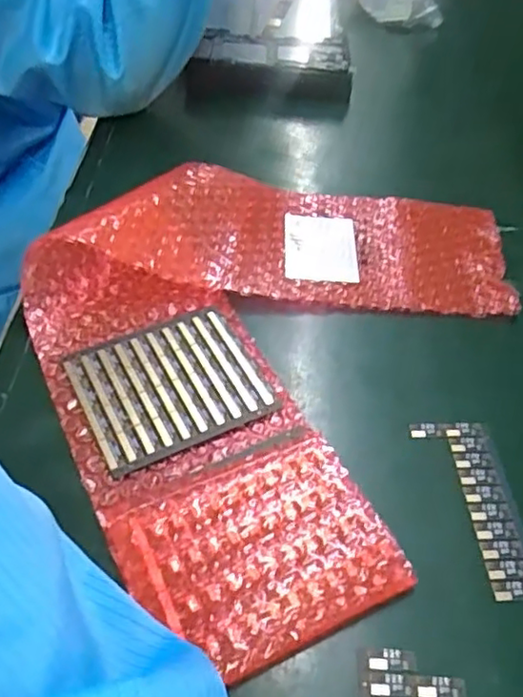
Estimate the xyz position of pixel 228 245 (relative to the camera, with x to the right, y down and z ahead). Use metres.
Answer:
(-0.022, -0.067, 0.418)

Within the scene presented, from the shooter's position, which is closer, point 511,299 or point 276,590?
point 276,590

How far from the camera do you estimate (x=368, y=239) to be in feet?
1.459

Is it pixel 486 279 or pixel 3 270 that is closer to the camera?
pixel 486 279

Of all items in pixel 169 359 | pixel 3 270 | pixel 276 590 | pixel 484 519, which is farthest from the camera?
pixel 3 270

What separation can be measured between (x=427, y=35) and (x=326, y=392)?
53.5cm

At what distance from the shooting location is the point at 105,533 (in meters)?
0.296

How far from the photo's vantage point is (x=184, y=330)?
14.87 inches

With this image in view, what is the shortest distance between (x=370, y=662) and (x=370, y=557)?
0.145 feet

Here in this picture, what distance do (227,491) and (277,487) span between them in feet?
0.082

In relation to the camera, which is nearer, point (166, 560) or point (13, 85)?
point (166, 560)

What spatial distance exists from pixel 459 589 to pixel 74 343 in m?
0.248

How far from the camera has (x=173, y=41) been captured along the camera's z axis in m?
0.484

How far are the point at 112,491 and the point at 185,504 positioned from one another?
0.039 meters

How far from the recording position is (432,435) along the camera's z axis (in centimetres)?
34.2

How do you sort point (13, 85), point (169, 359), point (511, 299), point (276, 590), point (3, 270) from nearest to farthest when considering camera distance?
1. point (276, 590)
2. point (169, 359)
3. point (511, 299)
4. point (13, 85)
5. point (3, 270)

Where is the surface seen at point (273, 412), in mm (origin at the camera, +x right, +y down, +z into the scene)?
(7, 36, 345)

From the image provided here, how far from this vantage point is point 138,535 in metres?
0.290

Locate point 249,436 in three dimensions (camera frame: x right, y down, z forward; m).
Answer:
(-0.007, 0.048, 0.336)

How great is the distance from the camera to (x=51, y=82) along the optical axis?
50.8 centimetres

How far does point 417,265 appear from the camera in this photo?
0.429 m

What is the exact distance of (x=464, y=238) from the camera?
45.1cm

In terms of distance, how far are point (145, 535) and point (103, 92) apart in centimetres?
36.7
